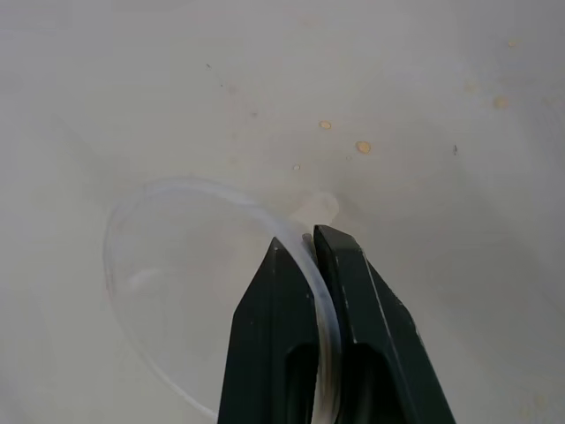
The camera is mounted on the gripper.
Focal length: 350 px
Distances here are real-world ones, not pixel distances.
How far are the point at [241, 96] and the point at [384, 308] from each other?

Roughly 4.2 inches in a straight line.

depth from camera for the point at [384, 308]

2.5 inches from the camera.

I want to know how far the point at [276, 272] is from the camera.

2.7 inches from the camera.

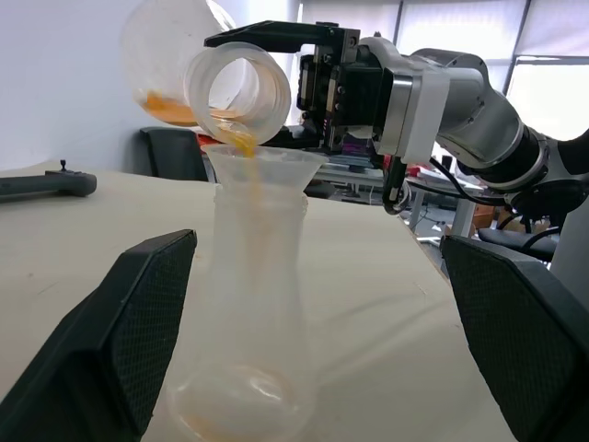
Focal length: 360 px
How far are the point at [467, 82] and the point at [126, 415] from each other?

Roughly 10.4 inches in a straight line.

depth from camera for the point at [358, 393]

8.5 inches from the camera.

I want to know how far the point at [126, 415] is from the camera.

2.5 inches from the camera.

